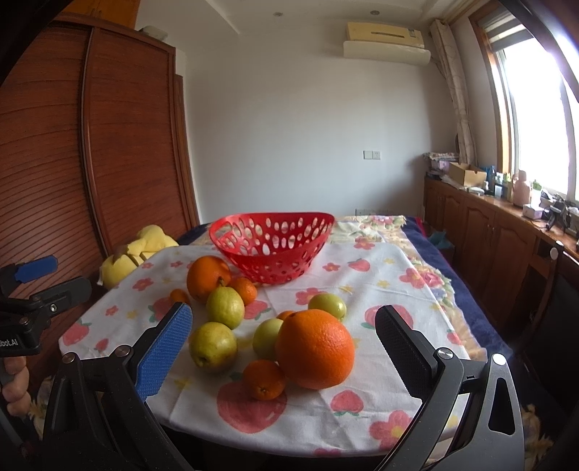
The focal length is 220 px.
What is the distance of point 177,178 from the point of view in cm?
132.0

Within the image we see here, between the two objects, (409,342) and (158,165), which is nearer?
(409,342)

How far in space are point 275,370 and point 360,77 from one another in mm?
2377

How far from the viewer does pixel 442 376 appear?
0.157ft

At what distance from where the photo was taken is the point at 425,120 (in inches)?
66.06

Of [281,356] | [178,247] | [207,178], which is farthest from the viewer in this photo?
[207,178]

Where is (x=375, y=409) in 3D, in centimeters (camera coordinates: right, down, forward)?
(9.7, 17.7, 16.8)

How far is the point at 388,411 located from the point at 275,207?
7.451 ft

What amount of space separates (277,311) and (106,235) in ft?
2.959

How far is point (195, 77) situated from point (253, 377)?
277.9 cm

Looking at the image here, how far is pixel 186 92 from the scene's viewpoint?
198.5cm

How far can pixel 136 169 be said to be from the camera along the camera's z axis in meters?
0.942

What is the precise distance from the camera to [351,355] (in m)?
0.183

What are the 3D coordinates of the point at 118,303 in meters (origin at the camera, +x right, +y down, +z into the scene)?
(-0.347, 0.133, 0.362)

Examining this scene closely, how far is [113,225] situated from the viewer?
0.816 metres

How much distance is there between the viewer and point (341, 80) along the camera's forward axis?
1712 mm

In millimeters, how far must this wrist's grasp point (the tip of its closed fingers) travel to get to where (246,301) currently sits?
236

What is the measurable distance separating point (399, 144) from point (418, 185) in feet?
1.536

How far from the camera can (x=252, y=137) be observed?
210.8 cm

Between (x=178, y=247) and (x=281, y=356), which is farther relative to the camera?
(x=178, y=247)

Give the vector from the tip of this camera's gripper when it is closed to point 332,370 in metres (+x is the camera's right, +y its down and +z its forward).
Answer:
(0.042, 0.080, 0.041)

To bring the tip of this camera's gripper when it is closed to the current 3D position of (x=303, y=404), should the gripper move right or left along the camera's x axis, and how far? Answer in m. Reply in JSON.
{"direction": "right", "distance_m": 0.021}

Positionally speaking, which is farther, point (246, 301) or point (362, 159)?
point (362, 159)

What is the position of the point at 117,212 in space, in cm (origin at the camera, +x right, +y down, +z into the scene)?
(-78.9, -12.7, 83.9)

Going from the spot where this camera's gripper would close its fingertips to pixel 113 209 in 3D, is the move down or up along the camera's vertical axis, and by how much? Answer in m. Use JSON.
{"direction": "up", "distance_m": 0.175}

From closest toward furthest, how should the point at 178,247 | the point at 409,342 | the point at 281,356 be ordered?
1. the point at 409,342
2. the point at 281,356
3. the point at 178,247

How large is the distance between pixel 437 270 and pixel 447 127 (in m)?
1.836
